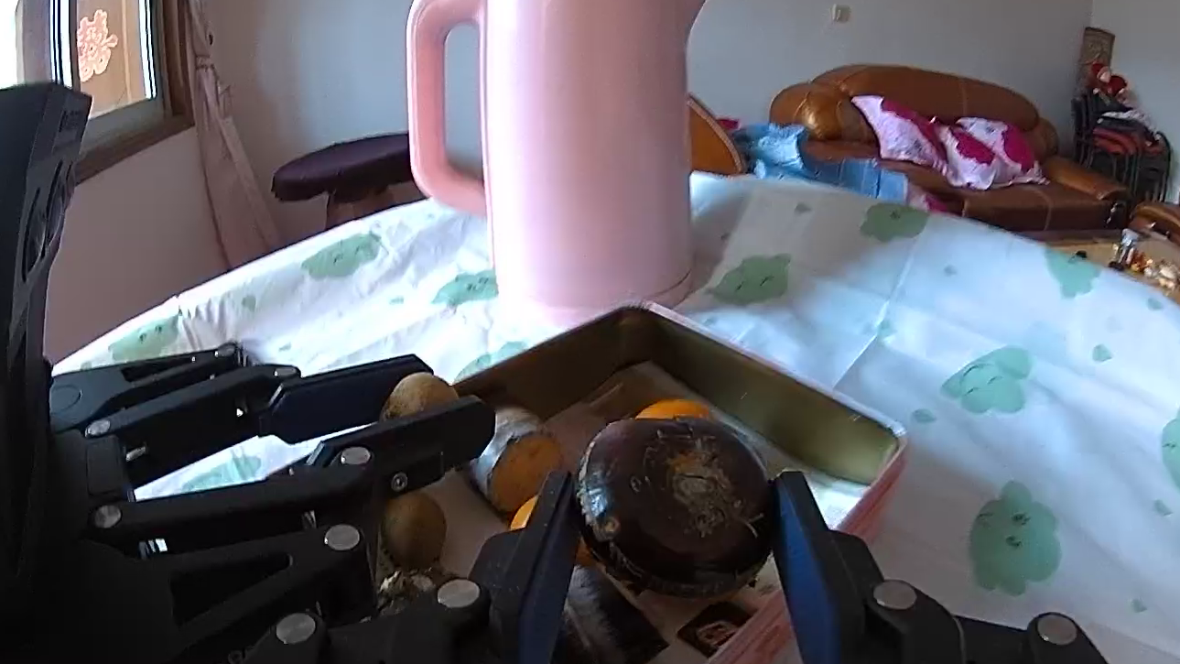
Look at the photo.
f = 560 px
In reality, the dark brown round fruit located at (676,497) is 0.037 meters wide.
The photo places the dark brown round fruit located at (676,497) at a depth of 0.104 meters.
